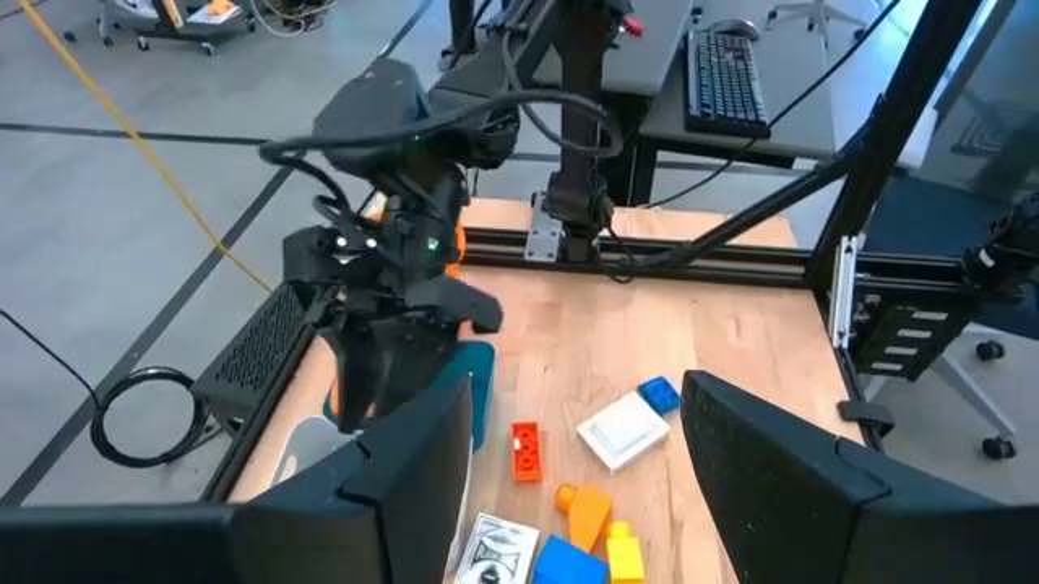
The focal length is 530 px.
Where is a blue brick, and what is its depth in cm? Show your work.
Position in the image: (564, 560)
Endpoints: (538, 559), (598, 559)
Span in pixels = 598 − 538 = 60 px
True span ≈ 5.7 cm
Depth = focal length × true span ÷ span in pixels = 530 × 5.7 ÷ 60 = 50.4 cm
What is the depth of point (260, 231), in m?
2.258
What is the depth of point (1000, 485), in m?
1.420
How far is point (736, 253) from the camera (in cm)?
83.6
